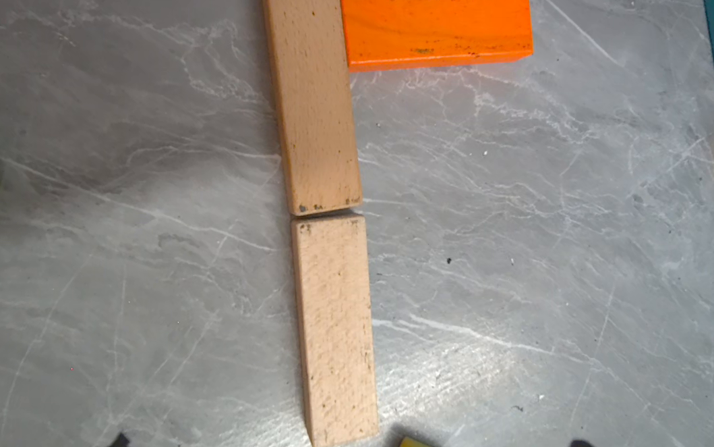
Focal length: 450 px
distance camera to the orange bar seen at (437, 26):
7.5 inches
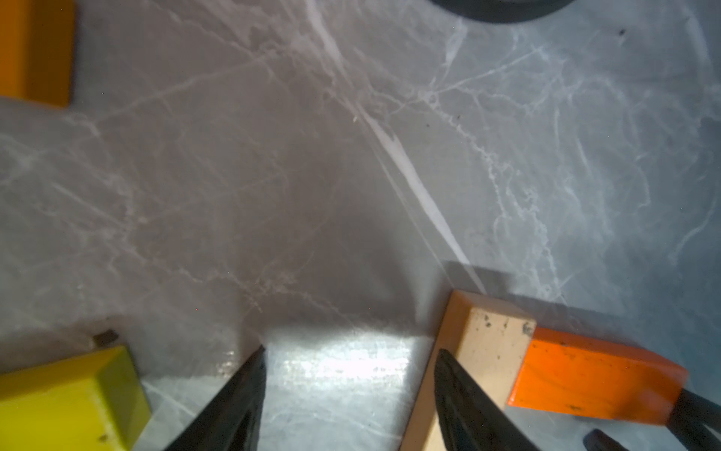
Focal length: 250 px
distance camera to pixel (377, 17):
3.2 inches
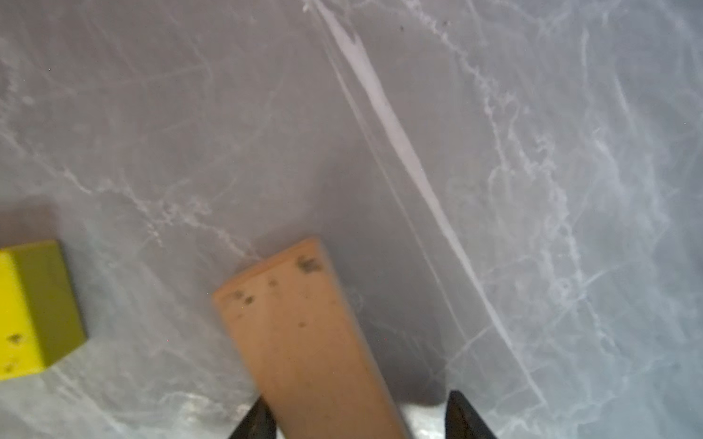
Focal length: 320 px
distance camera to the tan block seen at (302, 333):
3.1 inches
